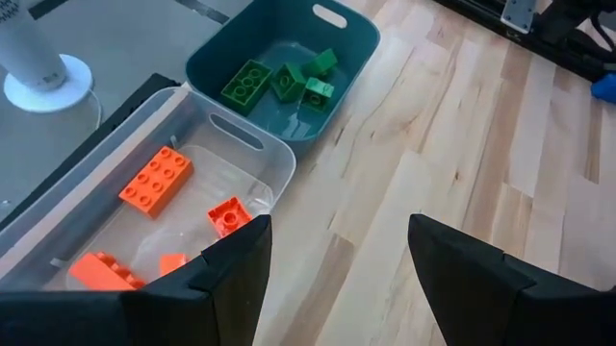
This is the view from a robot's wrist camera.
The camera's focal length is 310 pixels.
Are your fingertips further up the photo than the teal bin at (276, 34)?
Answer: no
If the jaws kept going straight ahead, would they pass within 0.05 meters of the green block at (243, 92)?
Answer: no
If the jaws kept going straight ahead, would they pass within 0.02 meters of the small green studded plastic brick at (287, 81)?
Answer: no
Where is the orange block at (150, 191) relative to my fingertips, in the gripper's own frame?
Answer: 0.160 meters to the left, then 0.057 meters down, then 0.170 meters forward
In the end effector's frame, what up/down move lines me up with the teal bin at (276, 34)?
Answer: 0.093 meters up
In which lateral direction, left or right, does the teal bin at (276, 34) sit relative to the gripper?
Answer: left
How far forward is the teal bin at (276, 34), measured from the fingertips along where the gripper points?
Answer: 0.359 meters
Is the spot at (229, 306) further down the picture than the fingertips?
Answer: yes
